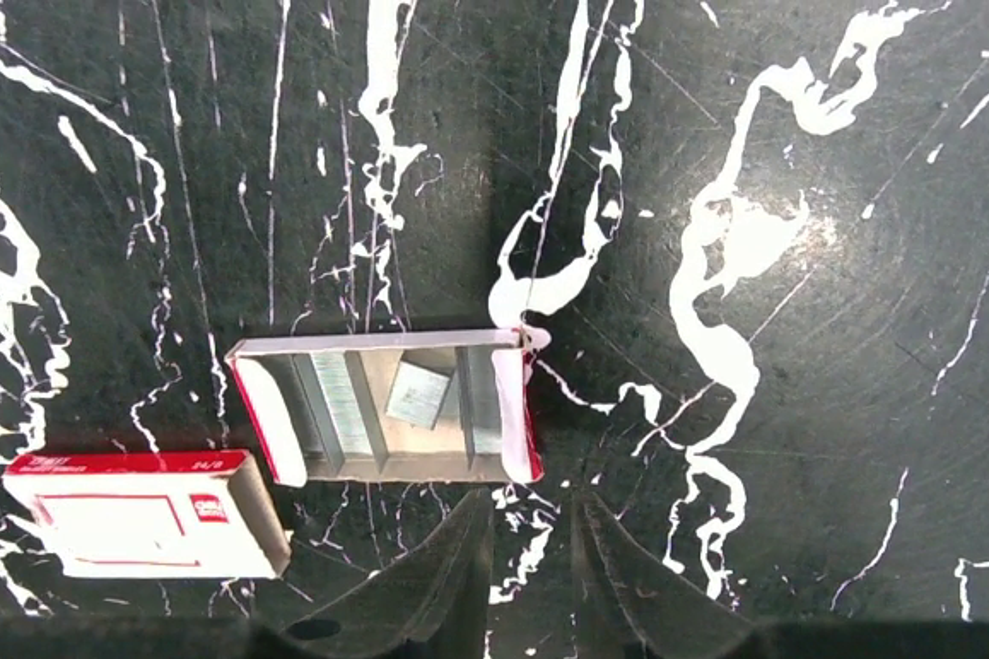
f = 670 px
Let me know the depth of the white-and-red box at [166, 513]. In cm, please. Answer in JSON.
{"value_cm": 18.2}
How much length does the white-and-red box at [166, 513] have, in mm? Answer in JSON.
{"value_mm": 67}
